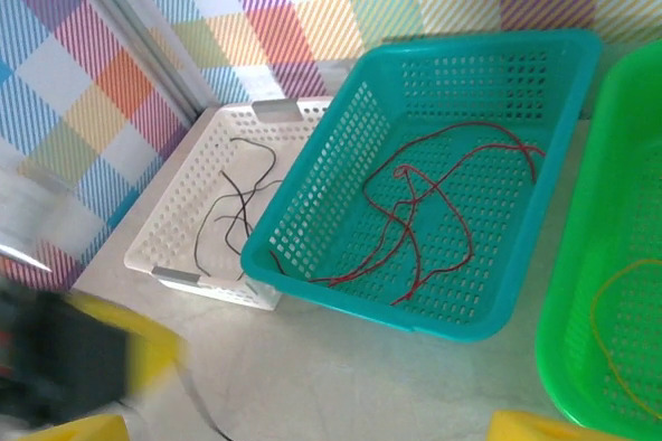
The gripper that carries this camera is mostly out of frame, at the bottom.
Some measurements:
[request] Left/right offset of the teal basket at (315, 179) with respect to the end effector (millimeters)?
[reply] Right 16 millimetres
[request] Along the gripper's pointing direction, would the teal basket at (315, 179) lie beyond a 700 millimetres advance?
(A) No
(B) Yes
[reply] (A) No
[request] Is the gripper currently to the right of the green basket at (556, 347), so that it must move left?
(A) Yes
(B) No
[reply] (B) No
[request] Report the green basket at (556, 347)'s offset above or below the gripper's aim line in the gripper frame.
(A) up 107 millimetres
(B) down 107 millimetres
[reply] (B) down 107 millimetres
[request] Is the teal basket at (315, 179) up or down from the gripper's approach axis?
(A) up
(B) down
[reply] (B) down
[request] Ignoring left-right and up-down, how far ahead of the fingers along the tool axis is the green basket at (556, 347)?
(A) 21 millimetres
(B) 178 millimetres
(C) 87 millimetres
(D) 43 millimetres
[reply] (B) 178 millimetres
